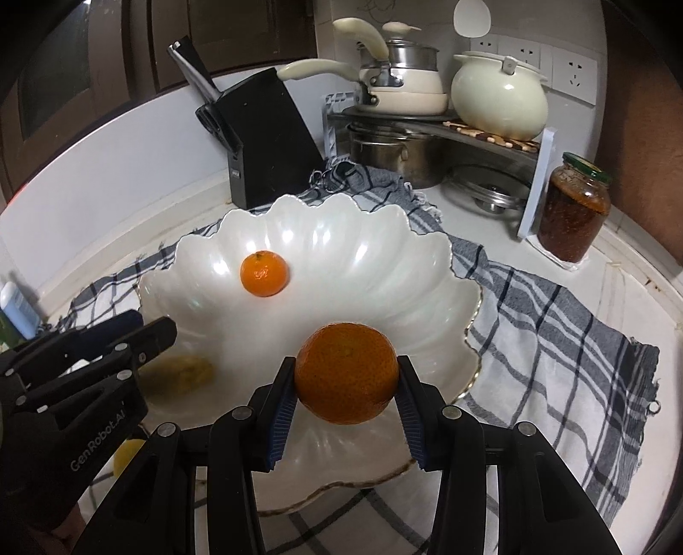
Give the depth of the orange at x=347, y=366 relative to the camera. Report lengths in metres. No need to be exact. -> Roughly 0.10 metres
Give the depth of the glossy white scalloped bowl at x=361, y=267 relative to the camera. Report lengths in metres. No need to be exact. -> Roughly 0.27 metres
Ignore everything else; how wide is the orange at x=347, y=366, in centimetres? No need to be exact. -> Roughly 4 centimetres
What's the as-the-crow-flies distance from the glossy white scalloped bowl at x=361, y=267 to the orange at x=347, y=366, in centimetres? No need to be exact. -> Roughly 18 centimetres
